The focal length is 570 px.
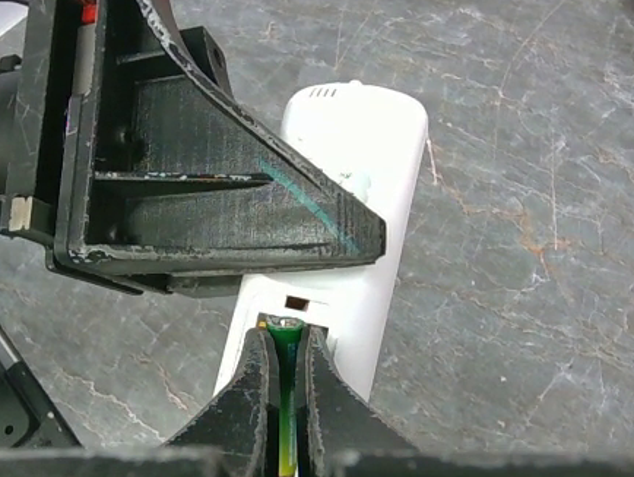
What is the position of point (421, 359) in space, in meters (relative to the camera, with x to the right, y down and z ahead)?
(0.064, 0.074, 0.350)

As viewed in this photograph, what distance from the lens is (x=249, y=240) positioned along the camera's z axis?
0.157 metres

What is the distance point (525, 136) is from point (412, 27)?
0.131 metres

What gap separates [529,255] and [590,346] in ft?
0.218

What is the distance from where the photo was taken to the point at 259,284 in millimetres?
162

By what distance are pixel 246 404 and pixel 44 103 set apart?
11.7 centimetres

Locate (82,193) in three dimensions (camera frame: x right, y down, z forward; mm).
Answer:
(-64, -12, 153)

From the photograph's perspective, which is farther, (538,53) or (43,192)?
(538,53)

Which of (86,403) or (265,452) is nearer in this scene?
(265,452)

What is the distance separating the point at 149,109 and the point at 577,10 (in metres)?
0.394

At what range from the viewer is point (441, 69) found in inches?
17.42

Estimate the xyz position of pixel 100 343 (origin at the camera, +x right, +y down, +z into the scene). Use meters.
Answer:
(-0.149, 0.072, 0.382)

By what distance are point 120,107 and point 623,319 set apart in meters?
0.312

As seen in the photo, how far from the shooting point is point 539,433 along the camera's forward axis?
0.322 m

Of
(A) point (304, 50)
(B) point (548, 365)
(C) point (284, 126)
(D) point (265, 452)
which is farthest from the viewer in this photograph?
(A) point (304, 50)

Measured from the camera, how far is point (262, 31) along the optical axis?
0.484 m

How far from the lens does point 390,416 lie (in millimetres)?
337

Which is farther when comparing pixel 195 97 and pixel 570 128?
pixel 570 128

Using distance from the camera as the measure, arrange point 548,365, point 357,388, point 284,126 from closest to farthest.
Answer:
point 357,388 → point 284,126 → point 548,365

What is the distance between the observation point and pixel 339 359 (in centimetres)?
15.4

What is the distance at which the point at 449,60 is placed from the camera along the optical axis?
445 millimetres

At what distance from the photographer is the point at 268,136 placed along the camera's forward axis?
161 mm

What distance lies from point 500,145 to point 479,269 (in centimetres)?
9.6
